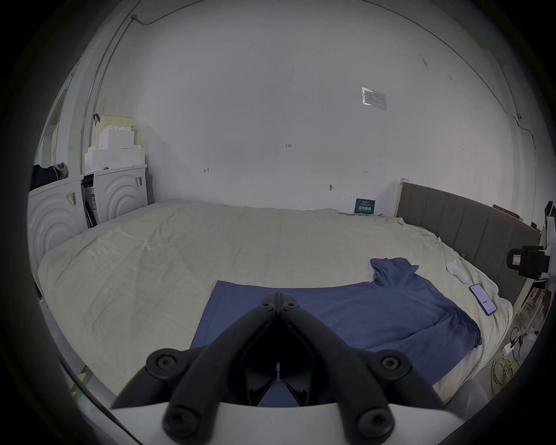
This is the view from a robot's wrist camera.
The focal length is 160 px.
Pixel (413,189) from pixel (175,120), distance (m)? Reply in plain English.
A string stretched from pixel (413,189) to pixel (175,120) would measure 1.967 metres.
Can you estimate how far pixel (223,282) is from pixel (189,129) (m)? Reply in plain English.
A straight line from pixel (189,129) to pixel (223,282) would be 1.302 metres long.
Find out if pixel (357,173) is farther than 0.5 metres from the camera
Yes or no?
yes
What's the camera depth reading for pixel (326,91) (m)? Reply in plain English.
Pixel (326,91) has a depth from the camera of 0.937 metres.
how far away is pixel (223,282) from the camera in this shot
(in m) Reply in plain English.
From the viewpoint of this photo, pixel (223,282) is 0.391 metres away.
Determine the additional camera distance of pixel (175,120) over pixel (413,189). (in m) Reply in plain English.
The depth of pixel (175,120) minus the depth of pixel (413,189) comes out to 0.167 metres.
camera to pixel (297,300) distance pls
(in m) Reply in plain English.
In this image, the depth of pixel (297,300) is roughly 0.355 metres.
